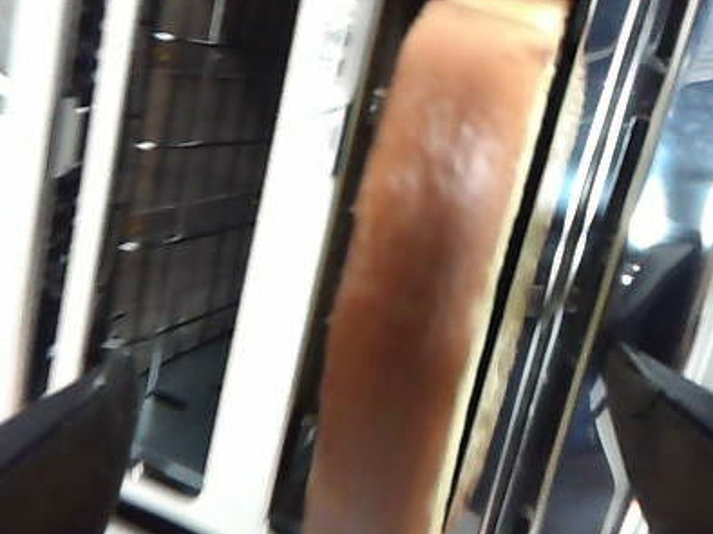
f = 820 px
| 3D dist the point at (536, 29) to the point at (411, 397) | 52 millimetres |
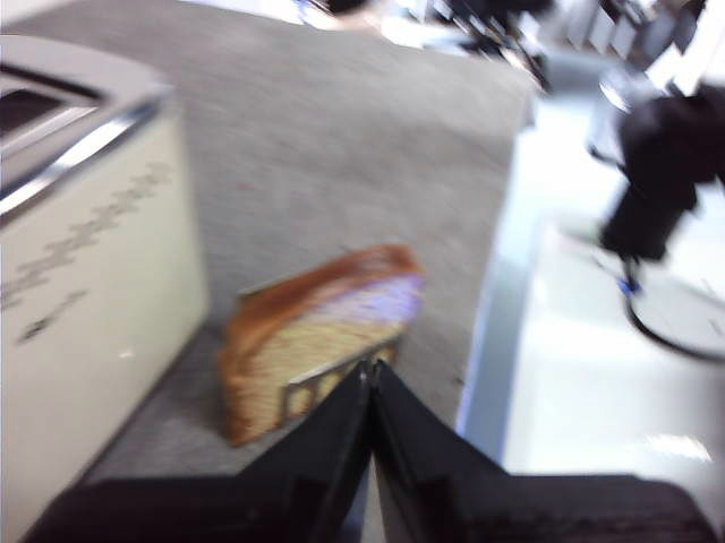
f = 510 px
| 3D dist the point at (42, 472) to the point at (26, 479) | 9 millimetres |
